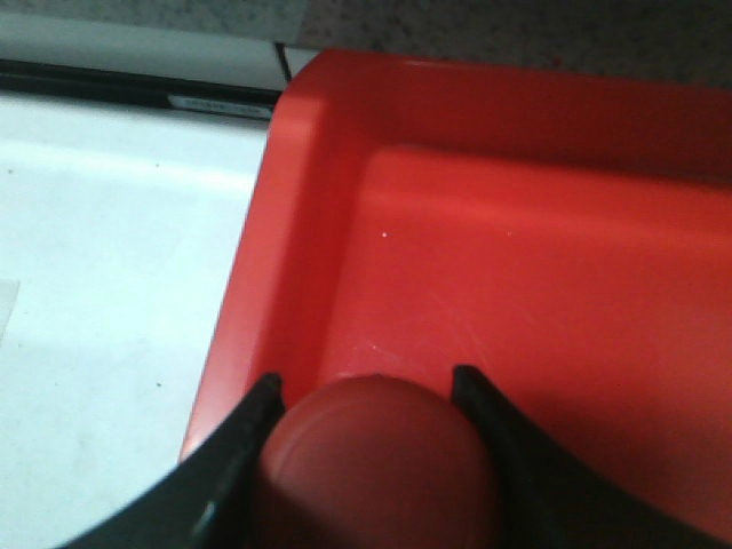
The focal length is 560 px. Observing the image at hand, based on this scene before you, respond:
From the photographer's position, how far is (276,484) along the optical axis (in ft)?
0.256

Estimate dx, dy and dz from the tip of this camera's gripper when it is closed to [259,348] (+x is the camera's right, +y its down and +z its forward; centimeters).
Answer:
(-2.9, -1.0, 2.4)

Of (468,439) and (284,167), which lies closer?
(468,439)

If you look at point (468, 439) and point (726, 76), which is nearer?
point (468, 439)

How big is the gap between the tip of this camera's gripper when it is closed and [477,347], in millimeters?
54

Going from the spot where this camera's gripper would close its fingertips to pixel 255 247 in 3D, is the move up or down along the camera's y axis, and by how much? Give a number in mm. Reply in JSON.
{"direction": "up", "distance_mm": 36}

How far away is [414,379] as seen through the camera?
0.523 ft

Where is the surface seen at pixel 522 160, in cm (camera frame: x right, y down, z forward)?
(5.0, -3.1, 17.6)

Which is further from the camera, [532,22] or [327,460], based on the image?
[532,22]

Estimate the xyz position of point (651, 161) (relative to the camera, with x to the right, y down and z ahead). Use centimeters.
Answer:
(8.5, -2.9, 16.7)

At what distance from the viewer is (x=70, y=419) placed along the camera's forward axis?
16.4cm

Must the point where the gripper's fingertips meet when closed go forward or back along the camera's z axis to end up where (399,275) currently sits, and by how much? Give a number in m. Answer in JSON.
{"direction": "forward", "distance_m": 0.053}

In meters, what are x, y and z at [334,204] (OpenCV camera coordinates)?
(-0.008, -0.017, 0.169)

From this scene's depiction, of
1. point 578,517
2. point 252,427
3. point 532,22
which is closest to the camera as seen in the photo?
point 578,517

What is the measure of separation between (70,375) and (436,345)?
10.8 cm

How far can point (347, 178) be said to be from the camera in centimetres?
17.5

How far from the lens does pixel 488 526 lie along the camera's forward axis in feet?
0.252

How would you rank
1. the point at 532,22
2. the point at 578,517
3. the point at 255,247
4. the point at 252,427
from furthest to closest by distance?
the point at 255,247 → the point at 532,22 → the point at 252,427 → the point at 578,517

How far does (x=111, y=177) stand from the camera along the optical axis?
192mm

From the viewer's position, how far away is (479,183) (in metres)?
0.176

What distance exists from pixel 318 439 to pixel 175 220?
125 mm

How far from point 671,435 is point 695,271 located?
0.047 metres

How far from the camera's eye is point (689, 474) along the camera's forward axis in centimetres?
14.4

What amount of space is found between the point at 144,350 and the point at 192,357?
0.049 ft

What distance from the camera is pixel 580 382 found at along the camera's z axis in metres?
0.154

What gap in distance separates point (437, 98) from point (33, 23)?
13.4cm

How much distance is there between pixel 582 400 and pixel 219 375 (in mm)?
96
